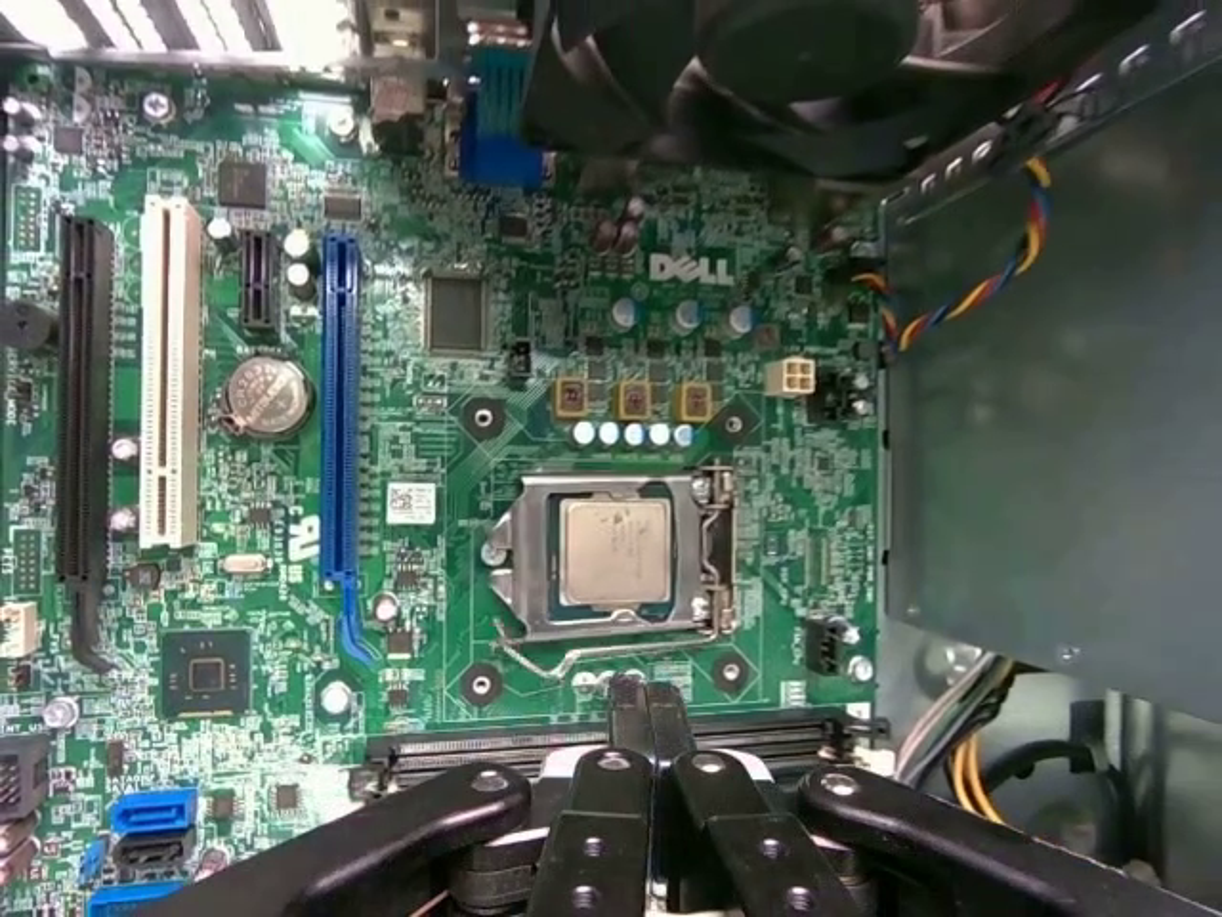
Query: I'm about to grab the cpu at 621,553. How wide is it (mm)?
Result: 33 mm.
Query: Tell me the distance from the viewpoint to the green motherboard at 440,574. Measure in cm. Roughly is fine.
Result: 21 cm.
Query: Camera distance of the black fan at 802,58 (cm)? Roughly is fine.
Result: 13 cm.
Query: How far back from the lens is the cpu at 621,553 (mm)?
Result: 218 mm.
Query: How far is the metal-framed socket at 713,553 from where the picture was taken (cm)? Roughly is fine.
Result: 23 cm.
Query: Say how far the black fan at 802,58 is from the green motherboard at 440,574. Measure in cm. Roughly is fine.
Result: 15 cm.
